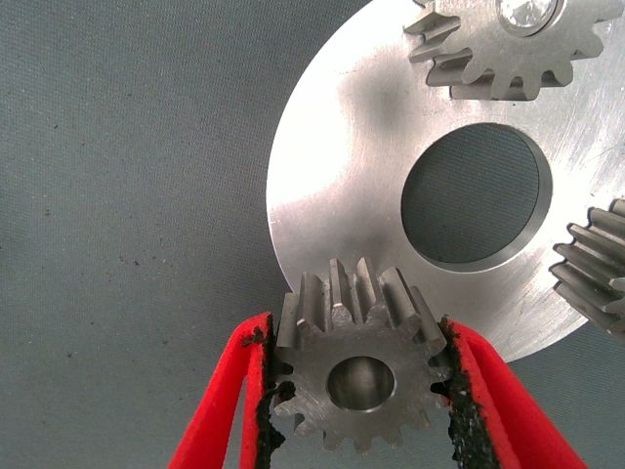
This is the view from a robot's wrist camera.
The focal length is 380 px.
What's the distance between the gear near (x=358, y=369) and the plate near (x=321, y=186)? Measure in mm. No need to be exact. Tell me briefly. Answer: Estimated: 60 millimeters.
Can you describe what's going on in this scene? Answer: A gripper with red and black fingers is holding a metal gear with a hole through its middle. Below it, a silver round plate with a large central opening rests on a dark grey surface, and two more gears sit on the plate, partly cut off by the photo's edge.
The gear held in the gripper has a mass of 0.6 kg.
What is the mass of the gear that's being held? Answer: 0.6 kg
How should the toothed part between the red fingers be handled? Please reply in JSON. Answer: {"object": "metal gear", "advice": ["keep a firm, steady grip on opposite sides", "avoid knocking the teeth against other metal parts", "keep the central hole clear and lower it gently"]}
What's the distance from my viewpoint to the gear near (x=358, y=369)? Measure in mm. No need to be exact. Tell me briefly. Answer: Roughly 89 millimeters.
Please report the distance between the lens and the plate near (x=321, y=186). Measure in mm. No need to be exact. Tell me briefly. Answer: 124 millimeters.
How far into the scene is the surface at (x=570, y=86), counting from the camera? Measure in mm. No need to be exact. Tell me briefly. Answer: I'd estimate 116 millimeters.
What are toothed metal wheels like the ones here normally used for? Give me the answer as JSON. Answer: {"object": "gear", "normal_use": "meshing with other gears to transmit rotation and torque in a machine"}
